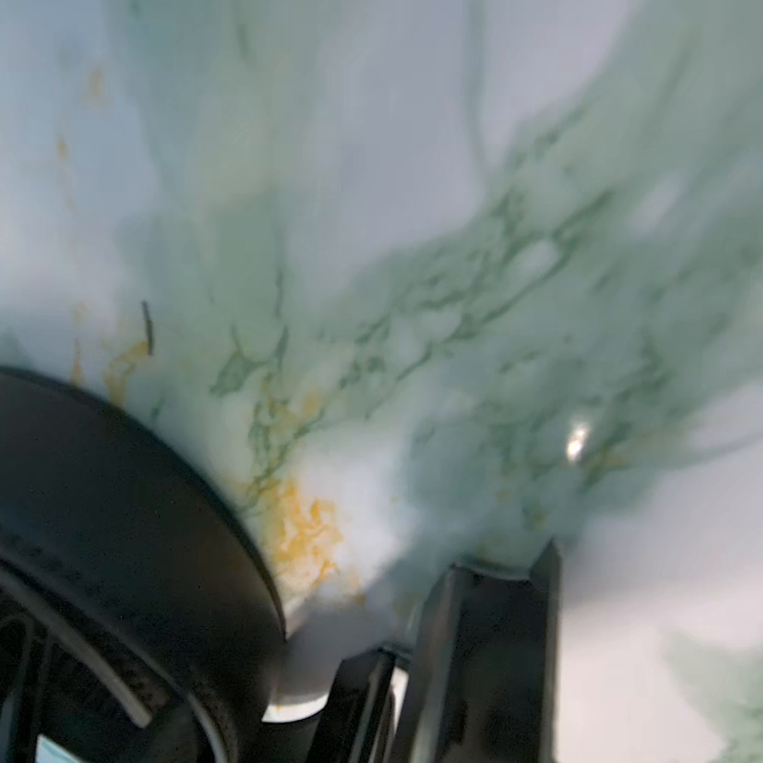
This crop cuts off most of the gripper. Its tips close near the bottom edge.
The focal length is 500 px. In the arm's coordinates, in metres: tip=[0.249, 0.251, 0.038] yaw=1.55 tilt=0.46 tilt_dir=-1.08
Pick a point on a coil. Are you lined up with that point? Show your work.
Coil: at (57, 498)
Where the gripper would land: (372, 603)
Error right in the image ≈ -0.053 m
Error up in the image ≈ 0.036 m
Image right, in the arm's axes = (cos(yaw), sin(yaw)) = (cos(1.55), sin(1.55)) = (0.021, 1.000)
Image up, in the arm's axes = (-sin(yaw), cos(yaw)) = (-1.000, 0.021)
Move = error right × image right + error up × image up = -0.053 × (0.021, 1.000) + 0.036 × (-1.000, 0.021) = (-0.037, -0.052) m
Target = tip + move = (0.249, 0.251) + (-0.037, -0.052) = (0.212, 0.199) m
Distance to move = √((-0.037)² + (-0.052)²) = 0.064 m
Lined up (within 0.02 m)? 0.064 ≥ 0.02, so no
